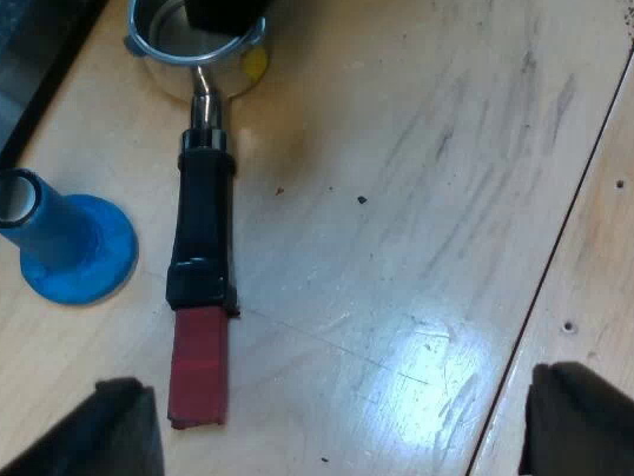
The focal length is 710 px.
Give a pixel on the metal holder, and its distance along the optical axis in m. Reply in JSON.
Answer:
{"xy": [195, 44], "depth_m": 0.345}

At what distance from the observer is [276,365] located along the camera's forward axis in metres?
0.312

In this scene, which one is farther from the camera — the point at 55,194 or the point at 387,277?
the point at 387,277

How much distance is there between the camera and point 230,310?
1.018 ft

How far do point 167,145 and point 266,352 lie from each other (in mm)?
113

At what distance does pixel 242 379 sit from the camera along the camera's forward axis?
0.311 metres

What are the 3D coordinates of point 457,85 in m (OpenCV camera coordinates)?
(0.068, -0.073, 0.346)

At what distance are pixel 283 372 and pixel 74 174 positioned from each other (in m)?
0.139

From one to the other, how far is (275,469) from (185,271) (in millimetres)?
91

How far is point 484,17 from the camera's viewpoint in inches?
14.02

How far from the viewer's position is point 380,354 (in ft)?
1.017

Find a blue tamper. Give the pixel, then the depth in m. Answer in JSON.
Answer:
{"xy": [63, 237], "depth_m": 0.287}

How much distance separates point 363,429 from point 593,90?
0.191m

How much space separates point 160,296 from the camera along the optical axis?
0.325 metres

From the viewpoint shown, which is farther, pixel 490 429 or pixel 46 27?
pixel 46 27

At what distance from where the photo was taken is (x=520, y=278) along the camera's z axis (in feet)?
1.034

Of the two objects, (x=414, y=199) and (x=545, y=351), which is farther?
(x=414, y=199)

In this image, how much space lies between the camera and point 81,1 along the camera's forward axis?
13.59 inches

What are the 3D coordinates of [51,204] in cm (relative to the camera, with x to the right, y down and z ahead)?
(-10.0, -1.3, 27.3)
